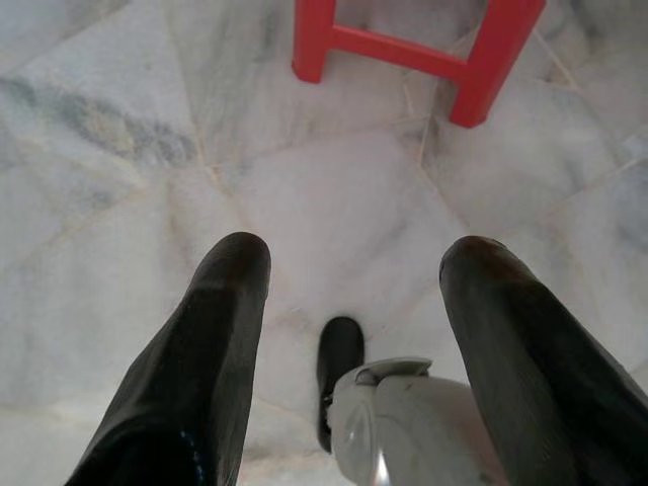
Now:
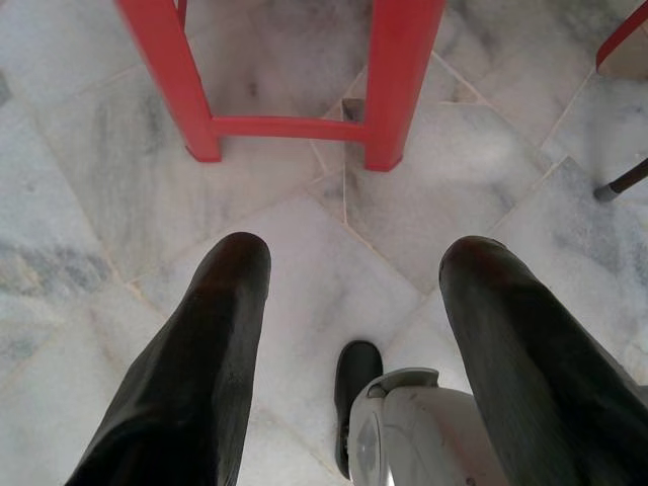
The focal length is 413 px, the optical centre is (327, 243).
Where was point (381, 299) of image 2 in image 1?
[435, 240]
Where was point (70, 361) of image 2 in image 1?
[140, 222]
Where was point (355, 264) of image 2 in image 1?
[419, 203]
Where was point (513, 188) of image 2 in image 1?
[587, 173]
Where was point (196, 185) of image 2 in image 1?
[292, 98]
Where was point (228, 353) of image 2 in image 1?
on the gripper
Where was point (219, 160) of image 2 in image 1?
[317, 82]
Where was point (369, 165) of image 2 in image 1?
[453, 119]
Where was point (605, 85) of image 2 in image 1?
out of view
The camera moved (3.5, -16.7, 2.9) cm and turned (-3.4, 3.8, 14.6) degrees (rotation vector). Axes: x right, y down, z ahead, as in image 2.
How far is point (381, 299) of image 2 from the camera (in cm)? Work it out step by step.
Match in image 1: (435, 240)
Lens distortion: small
Without the rotation = (435, 240) rotated by (3.4, -3.8, -14.6) degrees = (400, 193)
Parallax in y = 193 - 299 = -106 px
Pixels from centre = 193 - 243 = -50 px
Depth = (focal length * move down - pixels from centre * move ahead) / parallax = (413 * (-16.7) - (-50) * 2.9) / (-106) = (-6897.1 - (-145)) / (-106) = -6752.1 / (-106) = 63.7 cm
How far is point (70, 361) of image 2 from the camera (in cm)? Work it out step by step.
Match in image 1: (140, 222)
Lens distortion: small
Without the rotation = (140, 222) rotated by (3.4, -3.8, -14.6) degrees = (104, 250)
Parallax in y = 250 - 361 = -111 px
Pixels from centre = 250 - 243 = 7 px
Depth = (focal length * move down - pixels from centre * move ahead) / parallax = (413 * (-16.7) - 7 * 2.9) / (-111) = (-6897.1 - 20.3) / (-111) = -6917.4 / (-111) = 62.3 cm
